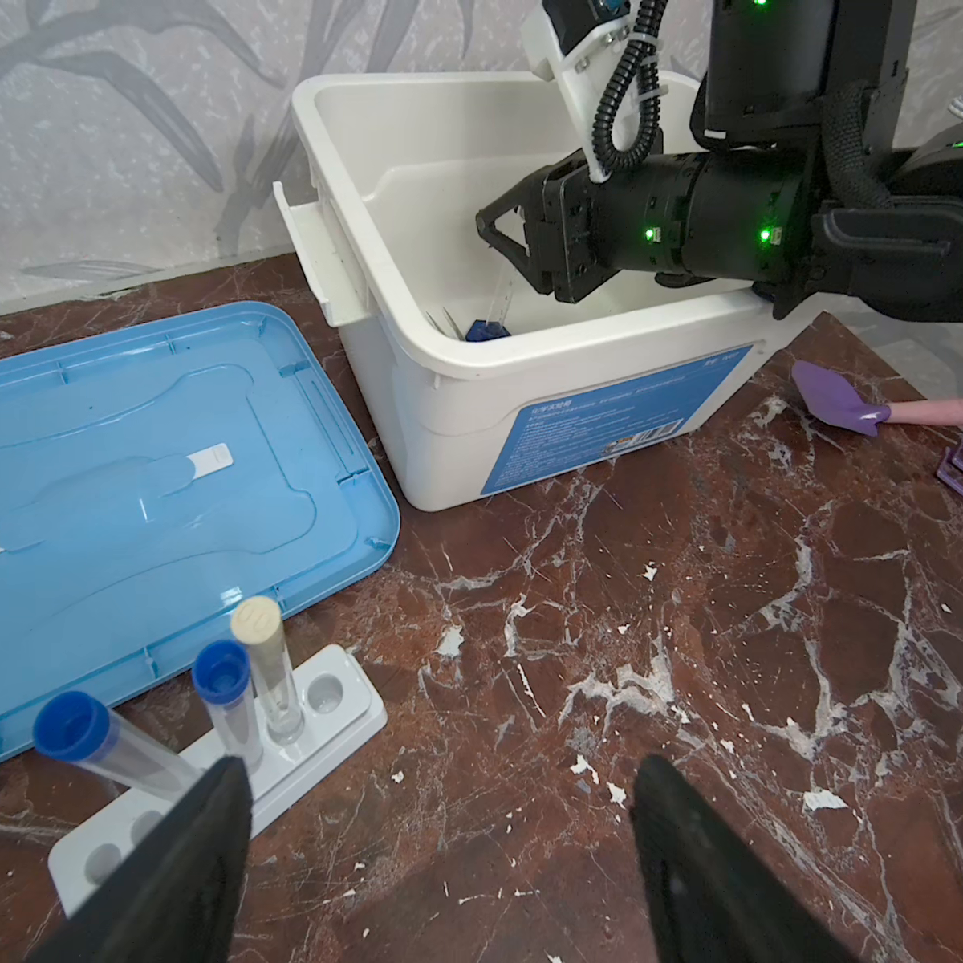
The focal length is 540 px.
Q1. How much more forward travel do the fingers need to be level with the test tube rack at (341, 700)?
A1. I'd say 13 cm.

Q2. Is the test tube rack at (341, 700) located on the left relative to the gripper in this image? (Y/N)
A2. Y

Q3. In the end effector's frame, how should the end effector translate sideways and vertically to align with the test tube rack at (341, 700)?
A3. You'd move 5 cm to the left and 13 cm down.

